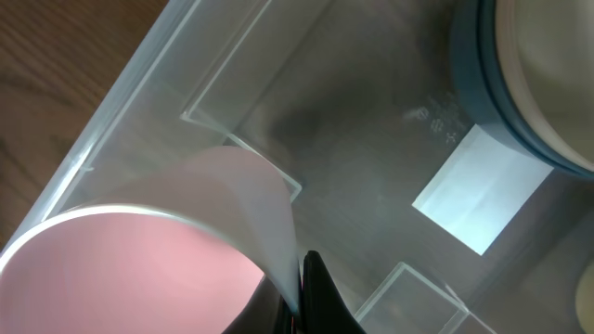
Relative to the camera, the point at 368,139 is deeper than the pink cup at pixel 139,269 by 0.110 m.
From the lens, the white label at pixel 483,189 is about 0.234 m away.
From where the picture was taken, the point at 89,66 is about 0.222 m away.
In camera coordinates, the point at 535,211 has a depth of 0.237 m.
